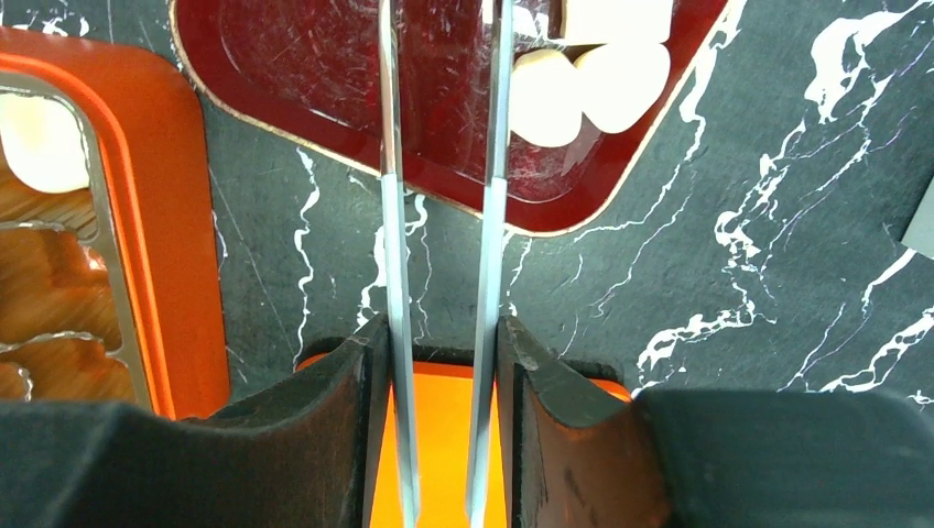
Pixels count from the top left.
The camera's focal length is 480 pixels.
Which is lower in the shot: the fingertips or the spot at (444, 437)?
The spot at (444, 437).
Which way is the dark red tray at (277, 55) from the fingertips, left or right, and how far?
Left by 6.1 cm.
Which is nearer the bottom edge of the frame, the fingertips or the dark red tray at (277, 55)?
The fingertips.
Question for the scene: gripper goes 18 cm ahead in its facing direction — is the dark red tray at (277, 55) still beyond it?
No.
